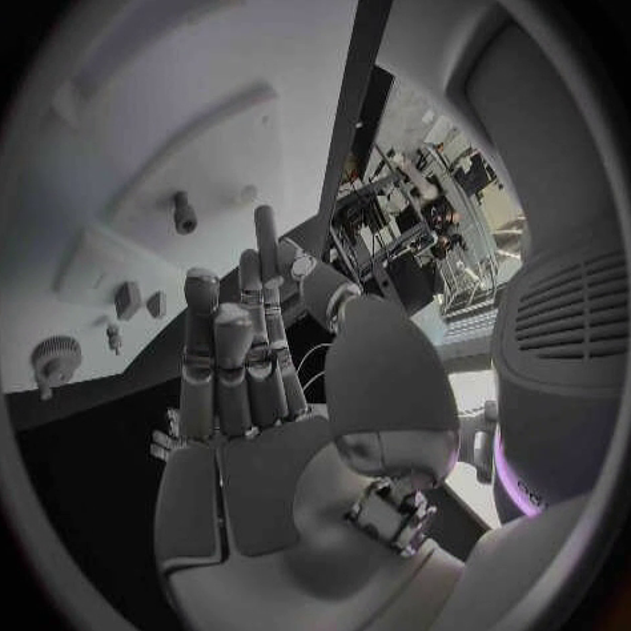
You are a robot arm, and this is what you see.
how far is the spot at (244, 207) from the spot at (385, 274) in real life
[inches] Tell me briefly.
The straight-line distance between the spot at (385, 274) and the spot at (244, 207) is 41.3 inches.

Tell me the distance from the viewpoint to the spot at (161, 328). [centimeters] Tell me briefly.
The z-distance from the camera to the spot at (161, 328) is 20.4 centimeters.

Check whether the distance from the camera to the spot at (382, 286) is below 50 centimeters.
no

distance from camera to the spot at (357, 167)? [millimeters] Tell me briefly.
The distance from the camera to the spot at (357, 167) is 899 millimeters.

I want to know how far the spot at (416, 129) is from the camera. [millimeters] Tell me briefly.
The spot at (416, 129) lies at roughly 1351 millimeters from the camera.

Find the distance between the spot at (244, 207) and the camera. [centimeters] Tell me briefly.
From where the picture was taken, the spot at (244, 207) is about 13.8 centimeters away.

